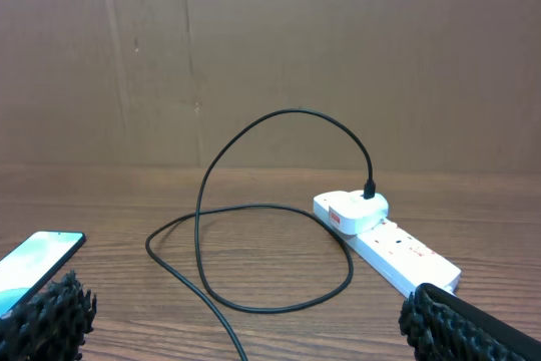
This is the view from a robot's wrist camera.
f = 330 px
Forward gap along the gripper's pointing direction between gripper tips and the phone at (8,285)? Approximately 7.8in.
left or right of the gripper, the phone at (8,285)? Confirmed: left.
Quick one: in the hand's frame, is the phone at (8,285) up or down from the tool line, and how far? The gripper should go 7.1in down.
